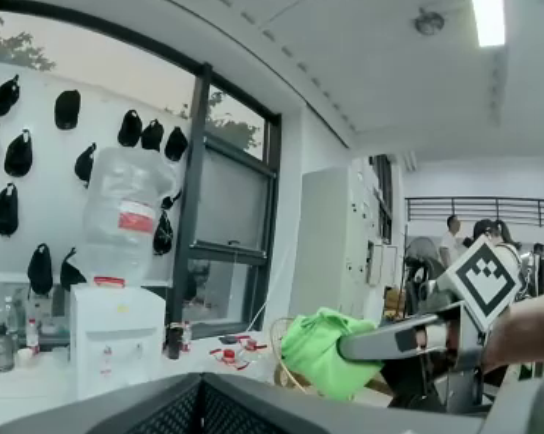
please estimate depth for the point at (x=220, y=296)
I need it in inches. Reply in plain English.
From the viewpoint of this photo, the point at (x=220, y=296) is 64.6 inches away.
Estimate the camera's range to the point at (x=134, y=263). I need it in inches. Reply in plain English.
Looking through the camera, the point at (x=134, y=263) is about 23.3 inches away.
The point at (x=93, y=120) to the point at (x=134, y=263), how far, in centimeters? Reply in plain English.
The estimated distance from the point at (x=134, y=263) to the point at (x=93, y=120) is 99.5 centimeters.
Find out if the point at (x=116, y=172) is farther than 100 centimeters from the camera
no
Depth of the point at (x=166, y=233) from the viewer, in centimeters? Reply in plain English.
The point at (x=166, y=233) sits 125.9 centimeters from the camera.
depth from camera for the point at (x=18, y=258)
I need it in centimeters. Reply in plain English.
Relative to the camera, the point at (x=18, y=258) sits at a depth of 60.5 centimeters.
